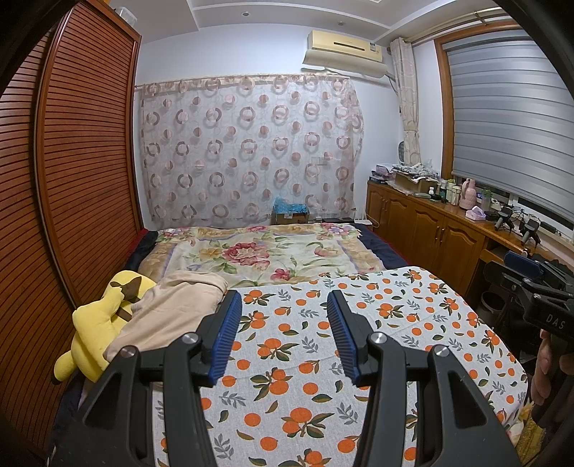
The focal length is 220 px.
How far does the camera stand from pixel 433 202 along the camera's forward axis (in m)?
1.44

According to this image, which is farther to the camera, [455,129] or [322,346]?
[455,129]

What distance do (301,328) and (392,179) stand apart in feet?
6.38

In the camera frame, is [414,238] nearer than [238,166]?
Yes

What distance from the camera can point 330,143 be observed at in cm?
201.9

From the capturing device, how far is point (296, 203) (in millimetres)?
2208

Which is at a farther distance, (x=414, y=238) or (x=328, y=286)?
(x=414, y=238)

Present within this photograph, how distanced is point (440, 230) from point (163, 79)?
274.9cm

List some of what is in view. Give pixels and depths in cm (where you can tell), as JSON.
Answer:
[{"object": "orange-print sheet", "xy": [323, 359], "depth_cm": 29.7}, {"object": "beige garment", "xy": [169, 309], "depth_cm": 34.1}, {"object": "yellow plush toy", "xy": [97, 323]}]

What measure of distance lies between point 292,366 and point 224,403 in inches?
4.51

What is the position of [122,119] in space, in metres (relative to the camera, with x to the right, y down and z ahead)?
(-0.880, -0.649, 0.822)

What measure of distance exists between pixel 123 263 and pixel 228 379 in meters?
1.00

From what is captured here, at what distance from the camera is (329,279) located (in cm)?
49.7

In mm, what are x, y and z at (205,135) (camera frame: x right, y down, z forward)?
(-739, -957, 1809)

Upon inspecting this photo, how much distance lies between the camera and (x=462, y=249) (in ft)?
3.56

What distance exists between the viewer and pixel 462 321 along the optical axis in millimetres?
329

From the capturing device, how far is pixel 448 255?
121.1 centimetres

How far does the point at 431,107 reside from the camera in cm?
148.8
